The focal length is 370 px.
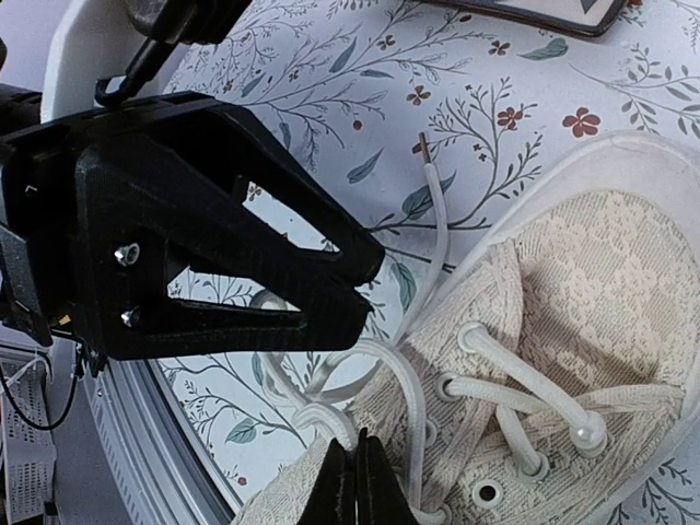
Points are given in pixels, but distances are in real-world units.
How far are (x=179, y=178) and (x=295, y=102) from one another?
0.684 feet

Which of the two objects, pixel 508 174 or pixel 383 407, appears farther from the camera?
pixel 508 174

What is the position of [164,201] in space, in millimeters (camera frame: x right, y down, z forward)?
(-40, -13, 73)

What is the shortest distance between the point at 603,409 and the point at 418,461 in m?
0.050

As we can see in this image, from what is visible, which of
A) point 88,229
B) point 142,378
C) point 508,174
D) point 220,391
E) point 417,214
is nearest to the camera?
point 88,229

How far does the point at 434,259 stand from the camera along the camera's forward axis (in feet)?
0.546

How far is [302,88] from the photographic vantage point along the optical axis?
0.861 ft

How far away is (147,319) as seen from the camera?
3.77 inches

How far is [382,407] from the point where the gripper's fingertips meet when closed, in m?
0.015

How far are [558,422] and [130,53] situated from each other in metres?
0.163

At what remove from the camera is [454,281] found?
4.43 inches

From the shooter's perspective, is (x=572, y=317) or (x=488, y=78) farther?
(x=488, y=78)

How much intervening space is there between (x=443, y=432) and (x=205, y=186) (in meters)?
0.087

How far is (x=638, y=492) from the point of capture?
0.090m

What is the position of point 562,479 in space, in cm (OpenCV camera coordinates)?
(5.5, 5.7, 7.5)

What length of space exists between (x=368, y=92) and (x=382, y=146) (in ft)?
0.154

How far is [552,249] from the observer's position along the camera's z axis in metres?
0.098

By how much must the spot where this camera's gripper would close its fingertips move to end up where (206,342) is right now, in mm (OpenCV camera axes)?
(-42, -29, 4)

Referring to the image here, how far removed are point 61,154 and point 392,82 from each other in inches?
7.42

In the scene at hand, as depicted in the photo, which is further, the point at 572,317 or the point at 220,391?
the point at 220,391

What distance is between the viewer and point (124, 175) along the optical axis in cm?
6.8

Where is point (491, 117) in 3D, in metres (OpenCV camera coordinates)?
(0.069, -0.071, 0.166)

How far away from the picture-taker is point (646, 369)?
0.080 m

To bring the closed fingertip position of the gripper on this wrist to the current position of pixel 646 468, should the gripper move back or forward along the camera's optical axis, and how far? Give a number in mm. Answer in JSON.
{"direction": "back", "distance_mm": 26}

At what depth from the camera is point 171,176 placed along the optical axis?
77 mm

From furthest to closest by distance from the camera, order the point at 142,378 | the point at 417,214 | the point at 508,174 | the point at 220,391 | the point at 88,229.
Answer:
1. the point at 142,378
2. the point at 220,391
3. the point at 417,214
4. the point at 508,174
5. the point at 88,229

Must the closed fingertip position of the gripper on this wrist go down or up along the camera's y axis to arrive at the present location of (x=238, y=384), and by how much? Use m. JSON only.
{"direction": "down", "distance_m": 0.026}
